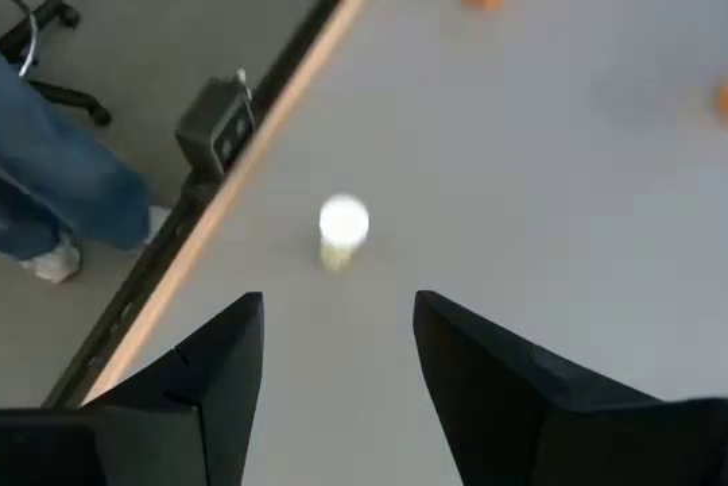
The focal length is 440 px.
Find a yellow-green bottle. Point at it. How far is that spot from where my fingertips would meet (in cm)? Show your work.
Where the fingertips would meet: at (348, 315), depth ≈ 10.9 cm
Yellow-green bottle: at (344, 230), depth ≈ 23.5 cm
Ahead = object depth - fingertip depth = 23.5 - 10.9 = 12.6 cm
Right of the fingertips ≈ 1.0 cm
Down from the fingertips ≈ -2.4 cm
Total distance = √(ahead² + right² + down²) = √(12.6² + 1.0² + (-2.4)²) = 12.9 cm
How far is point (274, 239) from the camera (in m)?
0.294
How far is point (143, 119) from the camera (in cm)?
124.4
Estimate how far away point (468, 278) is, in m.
0.287
